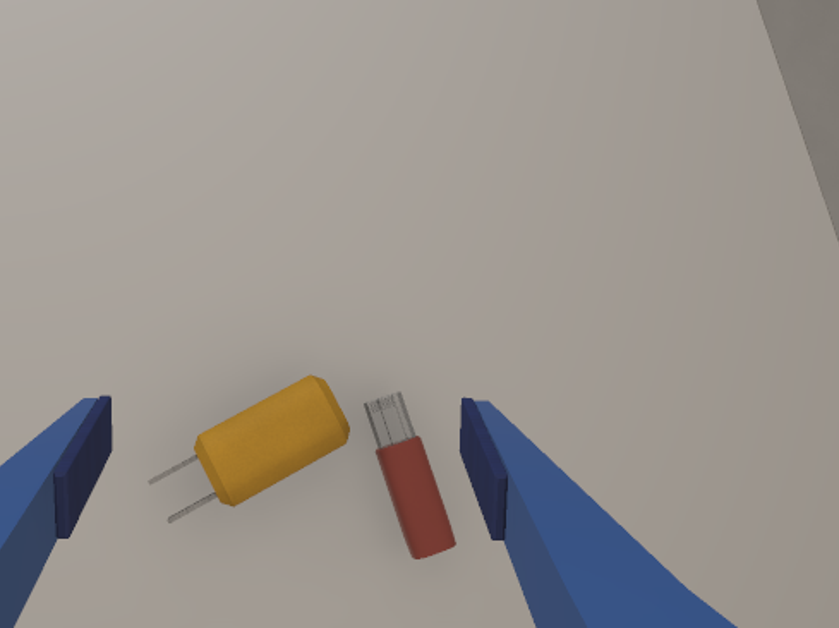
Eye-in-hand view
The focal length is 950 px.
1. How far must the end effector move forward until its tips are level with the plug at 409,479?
11.7 cm
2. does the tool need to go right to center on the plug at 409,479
yes
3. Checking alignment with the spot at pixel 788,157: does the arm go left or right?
right
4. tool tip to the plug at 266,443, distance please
12.1 cm
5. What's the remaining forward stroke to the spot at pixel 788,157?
19.2 cm
